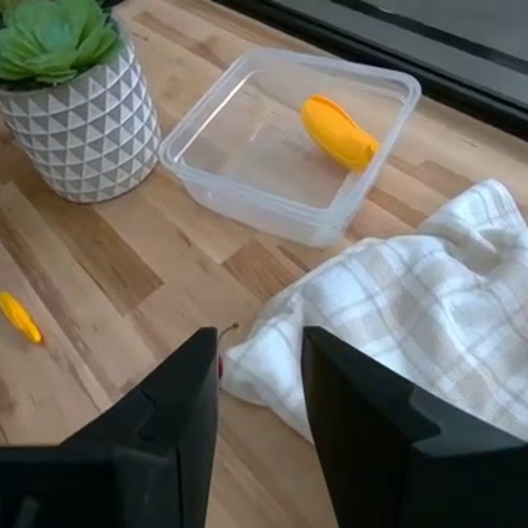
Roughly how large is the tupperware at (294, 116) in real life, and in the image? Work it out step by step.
True span ≈ 16.6 cm
Edge pixels: (237, 220), (327, 58)
Apparent span = √((327 - 237)² + (220 - 58)²) = 185 px
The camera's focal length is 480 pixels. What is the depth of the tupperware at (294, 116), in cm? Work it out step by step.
Depth = focal length · true span / apparent span = 480 · 16.6 / 185 = 43.1 cm
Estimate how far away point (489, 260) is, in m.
0.322
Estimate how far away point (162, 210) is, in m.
0.440
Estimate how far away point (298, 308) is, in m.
0.330
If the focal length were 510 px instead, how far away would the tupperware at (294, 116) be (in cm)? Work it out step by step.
Depth = focal length · true span / apparent span = 510 · 16.6 / 185 = 45.8 cm
